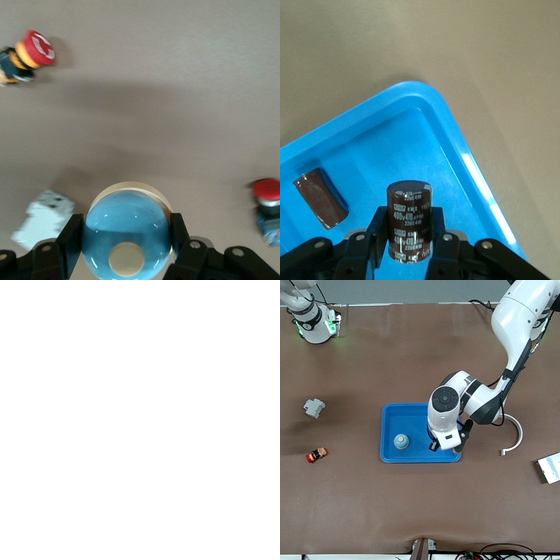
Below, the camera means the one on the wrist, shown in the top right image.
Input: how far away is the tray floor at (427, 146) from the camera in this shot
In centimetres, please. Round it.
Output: 25 centimetres from the camera.
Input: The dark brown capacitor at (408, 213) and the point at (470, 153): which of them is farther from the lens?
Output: The point at (470, 153) is the more distant one.
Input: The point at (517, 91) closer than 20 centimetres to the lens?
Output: no
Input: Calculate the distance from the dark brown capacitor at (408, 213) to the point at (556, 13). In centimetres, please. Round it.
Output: Roughly 25 centimetres.
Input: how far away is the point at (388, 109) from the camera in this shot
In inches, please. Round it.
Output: About 9 inches.
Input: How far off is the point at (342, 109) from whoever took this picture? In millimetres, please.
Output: I'd say 247 millimetres.
